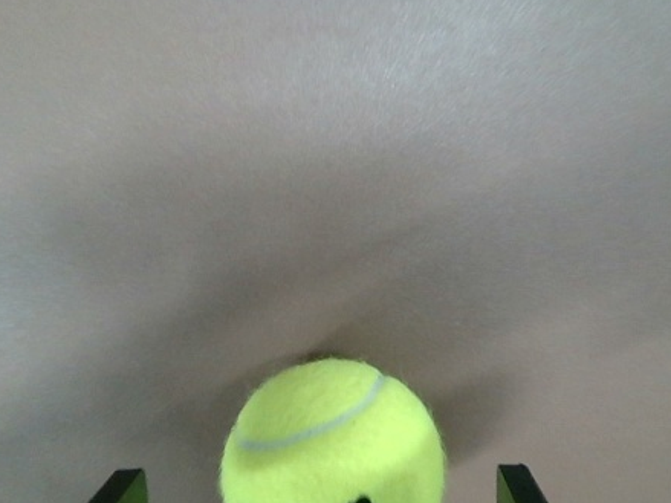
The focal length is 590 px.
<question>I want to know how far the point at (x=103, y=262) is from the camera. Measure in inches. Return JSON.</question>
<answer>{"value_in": 8.1}</answer>
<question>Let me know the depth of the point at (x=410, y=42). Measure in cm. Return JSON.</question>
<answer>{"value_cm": 19.1}</answer>
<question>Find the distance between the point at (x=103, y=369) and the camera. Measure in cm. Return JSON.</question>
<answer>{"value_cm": 21.4}</answer>
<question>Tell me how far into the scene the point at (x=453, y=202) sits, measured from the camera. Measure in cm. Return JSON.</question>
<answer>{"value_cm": 20.2}</answer>
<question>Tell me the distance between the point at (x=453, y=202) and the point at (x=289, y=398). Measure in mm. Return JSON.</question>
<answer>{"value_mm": 85}</answer>
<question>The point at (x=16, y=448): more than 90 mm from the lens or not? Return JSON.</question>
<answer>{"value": true}</answer>
